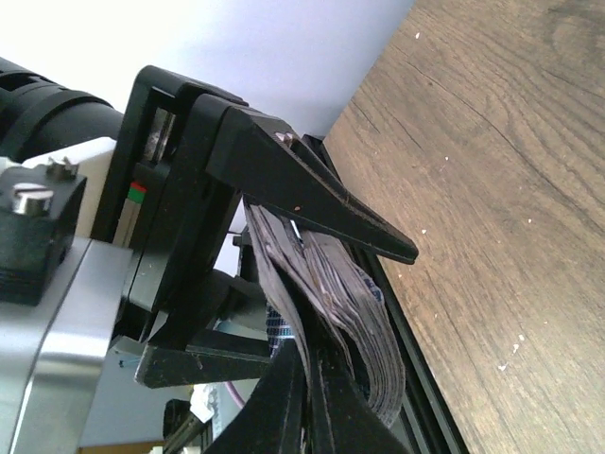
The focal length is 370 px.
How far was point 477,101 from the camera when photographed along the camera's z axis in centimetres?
36.5

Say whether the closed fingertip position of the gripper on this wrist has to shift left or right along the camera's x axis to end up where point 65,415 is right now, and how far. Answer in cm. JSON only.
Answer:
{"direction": "left", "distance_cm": 3.9}

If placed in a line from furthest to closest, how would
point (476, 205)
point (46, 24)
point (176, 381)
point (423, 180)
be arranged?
point (46, 24) → point (423, 180) → point (476, 205) → point (176, 381)

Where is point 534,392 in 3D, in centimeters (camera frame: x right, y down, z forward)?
(17.1, 12.1, 26.6)

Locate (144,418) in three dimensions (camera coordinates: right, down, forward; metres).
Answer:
(-1.183, 1.448, 2.761)

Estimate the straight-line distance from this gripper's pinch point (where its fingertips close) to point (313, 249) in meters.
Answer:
0.031

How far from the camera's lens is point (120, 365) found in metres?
2.793

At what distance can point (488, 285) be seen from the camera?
31.4cm

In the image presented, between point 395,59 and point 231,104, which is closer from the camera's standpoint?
point 231,104

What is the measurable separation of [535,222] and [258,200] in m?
0.270

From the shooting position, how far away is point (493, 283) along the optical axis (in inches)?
12.21

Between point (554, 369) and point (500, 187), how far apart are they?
15.0 cm

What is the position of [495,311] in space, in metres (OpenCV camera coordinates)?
(0.162, 0.070, 0.303)

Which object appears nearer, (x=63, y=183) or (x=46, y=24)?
(x=63, y=183)

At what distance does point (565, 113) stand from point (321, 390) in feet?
1.068

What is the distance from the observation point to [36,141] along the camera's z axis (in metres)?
0.118

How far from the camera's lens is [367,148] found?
50.4 cm

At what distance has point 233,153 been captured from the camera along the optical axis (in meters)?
0.102

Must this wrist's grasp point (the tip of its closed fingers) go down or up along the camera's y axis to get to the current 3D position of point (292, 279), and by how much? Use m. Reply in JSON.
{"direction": "up", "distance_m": 0.021}

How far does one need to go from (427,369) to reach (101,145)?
343mm

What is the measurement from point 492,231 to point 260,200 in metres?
0.278

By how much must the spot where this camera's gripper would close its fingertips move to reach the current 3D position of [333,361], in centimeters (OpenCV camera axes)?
(0.5, -0.6, -1.6)

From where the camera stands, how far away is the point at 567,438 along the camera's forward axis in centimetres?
24.4

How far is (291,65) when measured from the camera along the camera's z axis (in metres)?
0.588

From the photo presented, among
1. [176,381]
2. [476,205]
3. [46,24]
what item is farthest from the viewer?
[46,24]

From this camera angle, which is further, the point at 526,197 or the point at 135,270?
the point at 526,197

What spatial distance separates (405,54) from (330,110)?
0.199 m
